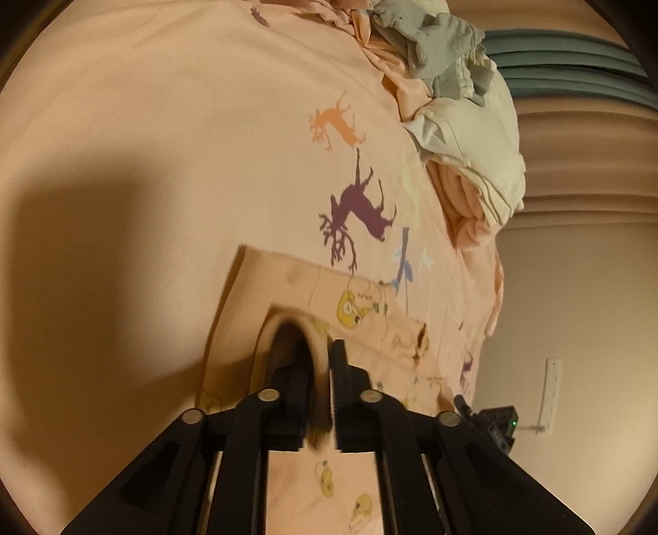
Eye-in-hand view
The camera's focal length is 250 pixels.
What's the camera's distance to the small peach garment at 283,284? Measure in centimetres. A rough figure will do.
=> 13
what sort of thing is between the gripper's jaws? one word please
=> fabric
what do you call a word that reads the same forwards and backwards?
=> It's called a palindrome, like "level".
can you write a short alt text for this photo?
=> A black gripper pinches a fold of peach patterned cloth lying on a peach sheet with deer printed on it.
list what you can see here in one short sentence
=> There's a black gripper, a peach sheet with deer prints, a folded peach patterned cloth, a pile of pale and grey-green fabric, a teal striped area, a wall with a white plate on it, and a small dark device with a green light.
